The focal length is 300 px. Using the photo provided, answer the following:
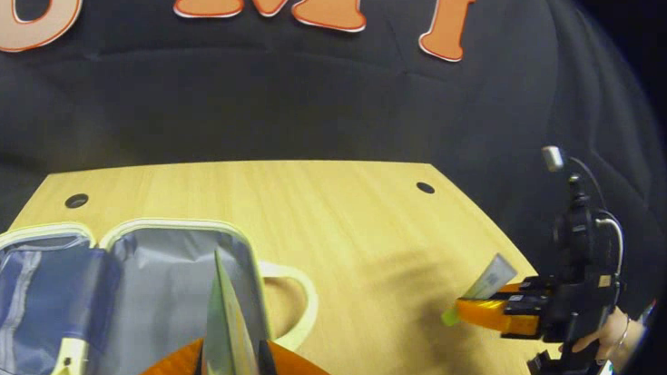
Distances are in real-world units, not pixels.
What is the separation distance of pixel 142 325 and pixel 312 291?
8.80 inches

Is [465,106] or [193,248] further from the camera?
[465,106]

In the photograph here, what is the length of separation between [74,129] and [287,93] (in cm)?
48.8

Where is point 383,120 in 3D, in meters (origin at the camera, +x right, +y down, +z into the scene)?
(0.137, -0.194, 0.733)

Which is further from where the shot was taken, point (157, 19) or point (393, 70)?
point (393, 70)

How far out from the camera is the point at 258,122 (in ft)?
2.03

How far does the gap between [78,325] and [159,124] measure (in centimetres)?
49.8

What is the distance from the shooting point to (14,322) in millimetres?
147

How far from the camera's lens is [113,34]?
35.9 centimetres

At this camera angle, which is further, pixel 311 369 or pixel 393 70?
pixel 393 70

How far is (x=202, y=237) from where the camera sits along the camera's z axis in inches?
15.06

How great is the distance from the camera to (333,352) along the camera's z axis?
314 mm

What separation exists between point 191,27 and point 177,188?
0.38 metres

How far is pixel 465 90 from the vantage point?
78.4 centimetres

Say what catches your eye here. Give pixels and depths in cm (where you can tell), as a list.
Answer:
- wooden table (363, 232): 55.2 cm
- suitcase (108, 301): 24.8 cm
- small tube (486, 286)

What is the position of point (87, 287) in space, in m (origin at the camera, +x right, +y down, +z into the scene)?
(-0.276, 0.130, 0.225)

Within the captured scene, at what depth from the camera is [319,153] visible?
730mm

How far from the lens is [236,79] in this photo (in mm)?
541
